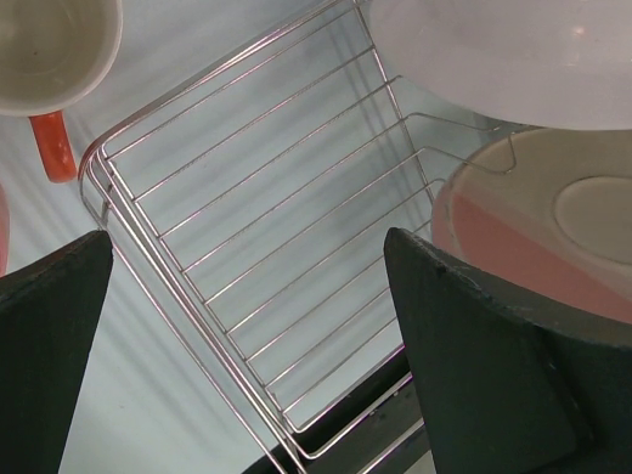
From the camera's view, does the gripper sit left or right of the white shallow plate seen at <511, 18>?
left
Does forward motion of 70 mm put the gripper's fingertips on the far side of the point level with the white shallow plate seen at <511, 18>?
nope
